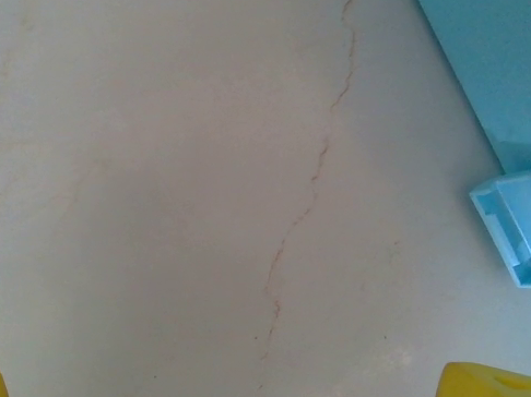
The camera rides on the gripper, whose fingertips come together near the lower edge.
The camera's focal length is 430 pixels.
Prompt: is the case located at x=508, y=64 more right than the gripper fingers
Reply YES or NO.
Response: YES

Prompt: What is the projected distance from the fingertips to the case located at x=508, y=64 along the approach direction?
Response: approx. 8.8 centimeters

